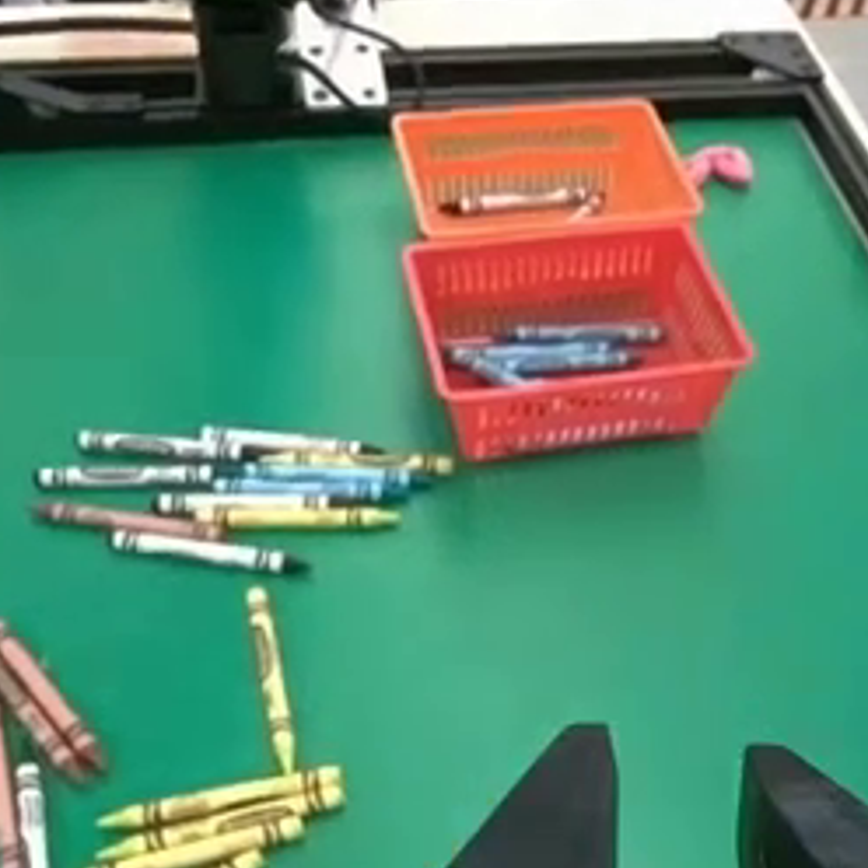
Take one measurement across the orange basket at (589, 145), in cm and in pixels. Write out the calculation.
Real size ~ 16.5 cm
Opposite edges: (406, 177), (675, 159)
Apparent size = sqrt((675 - 406)**2 + (177 - 159)**2) = 270 px
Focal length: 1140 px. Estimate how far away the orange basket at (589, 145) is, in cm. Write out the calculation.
Distance = focal length * real size / apparent size = 1140 * 16.5 / 270 = 69.7 cm
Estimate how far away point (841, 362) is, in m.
0.640
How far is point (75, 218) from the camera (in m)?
0.675
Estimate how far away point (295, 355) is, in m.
0.610
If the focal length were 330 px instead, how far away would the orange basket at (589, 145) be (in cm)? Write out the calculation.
Distance = focal length * real size / apparent size = 330 * 16.5 / 270 = 20.2 cm
